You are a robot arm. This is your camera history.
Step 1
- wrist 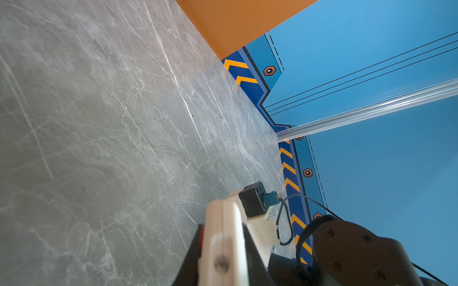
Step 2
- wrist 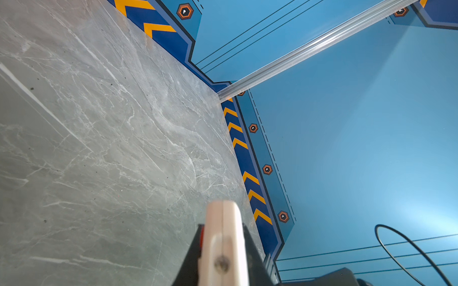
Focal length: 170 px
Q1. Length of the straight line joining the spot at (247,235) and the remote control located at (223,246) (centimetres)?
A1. 3.1 centimetres

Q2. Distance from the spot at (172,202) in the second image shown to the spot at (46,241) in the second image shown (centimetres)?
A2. 18.2 centimetres

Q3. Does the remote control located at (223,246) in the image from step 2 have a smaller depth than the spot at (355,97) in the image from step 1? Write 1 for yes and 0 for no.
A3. 1

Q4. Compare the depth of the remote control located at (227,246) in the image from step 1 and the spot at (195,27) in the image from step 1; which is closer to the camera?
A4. the remote control located at (227,246) in the image from step 1

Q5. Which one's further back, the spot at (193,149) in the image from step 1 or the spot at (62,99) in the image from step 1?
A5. the spot at (193,149) in the image from step 1

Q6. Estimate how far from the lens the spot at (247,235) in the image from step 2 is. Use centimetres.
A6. 8.5 centimetres

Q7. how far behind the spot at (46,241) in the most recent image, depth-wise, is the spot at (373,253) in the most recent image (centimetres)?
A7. 47.8 centimetres

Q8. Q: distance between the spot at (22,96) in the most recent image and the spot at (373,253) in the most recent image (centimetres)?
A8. 96.8 centimetres

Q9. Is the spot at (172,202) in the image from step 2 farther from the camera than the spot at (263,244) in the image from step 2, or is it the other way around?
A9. the spot at (263,244) in the image from step 2

